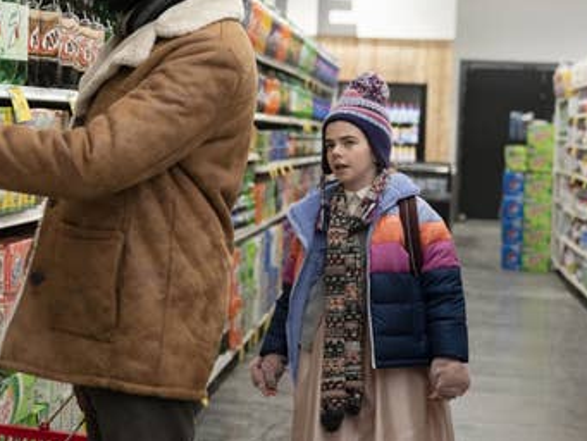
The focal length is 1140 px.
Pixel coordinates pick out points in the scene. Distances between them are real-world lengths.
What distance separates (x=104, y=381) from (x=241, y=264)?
477 centimetres

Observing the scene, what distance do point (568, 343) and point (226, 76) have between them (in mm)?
7180

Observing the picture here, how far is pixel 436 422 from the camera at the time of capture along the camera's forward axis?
352cm

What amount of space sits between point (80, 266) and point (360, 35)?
15.2 metres

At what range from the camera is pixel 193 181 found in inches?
87.8

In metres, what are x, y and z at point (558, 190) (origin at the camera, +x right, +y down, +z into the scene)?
(3.21, -0.37, 13.94)

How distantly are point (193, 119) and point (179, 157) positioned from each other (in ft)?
0.26

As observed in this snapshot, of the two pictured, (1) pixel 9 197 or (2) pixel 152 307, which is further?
(1) pixel 9 197

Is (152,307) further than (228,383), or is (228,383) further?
(228,383)

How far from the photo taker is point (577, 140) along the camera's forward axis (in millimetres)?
12582

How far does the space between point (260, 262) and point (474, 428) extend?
7.09 feet

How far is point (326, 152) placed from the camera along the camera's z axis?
3601 mm

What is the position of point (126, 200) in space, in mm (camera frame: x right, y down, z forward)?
(-322, -38, 2179)

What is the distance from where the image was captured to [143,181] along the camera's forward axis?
218 cm

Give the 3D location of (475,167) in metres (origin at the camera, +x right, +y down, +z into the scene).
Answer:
(3.14, -0.91, 19.73)

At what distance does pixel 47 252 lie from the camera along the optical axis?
2231 millimetres

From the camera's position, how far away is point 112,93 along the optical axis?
2.23 meters

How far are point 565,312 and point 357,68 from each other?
7.53m

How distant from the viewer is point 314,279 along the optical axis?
3.53 meters

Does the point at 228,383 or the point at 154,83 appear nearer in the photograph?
the point at 154,83

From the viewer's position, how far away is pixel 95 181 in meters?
2.02

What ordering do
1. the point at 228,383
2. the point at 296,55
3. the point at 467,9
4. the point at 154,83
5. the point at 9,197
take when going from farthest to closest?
the point at 467,9
the point at 296,55
the point at 228,383
the point at 9,197
the point at 154,83

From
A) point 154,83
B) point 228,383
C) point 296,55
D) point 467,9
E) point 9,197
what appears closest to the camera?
point 154,83
